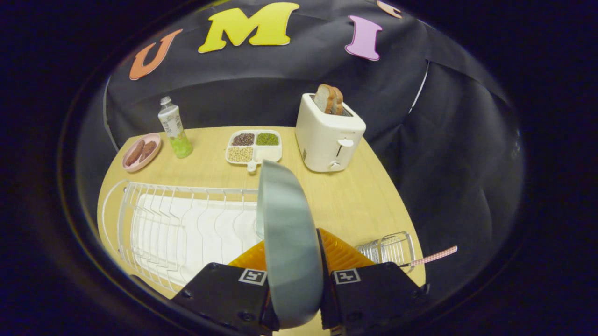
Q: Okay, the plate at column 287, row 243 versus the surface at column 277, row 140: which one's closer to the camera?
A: The plate at column 287, row 243.
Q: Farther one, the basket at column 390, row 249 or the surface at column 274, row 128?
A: The surface at column 274, row 128.
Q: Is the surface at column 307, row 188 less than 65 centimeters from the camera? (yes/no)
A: Yes.
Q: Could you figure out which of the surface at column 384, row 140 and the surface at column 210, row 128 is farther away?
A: The surface at column 384, row 140.
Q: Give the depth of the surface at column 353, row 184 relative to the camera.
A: About 41.3 centimeters.
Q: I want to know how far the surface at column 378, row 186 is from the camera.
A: About 41.2 centimeters.
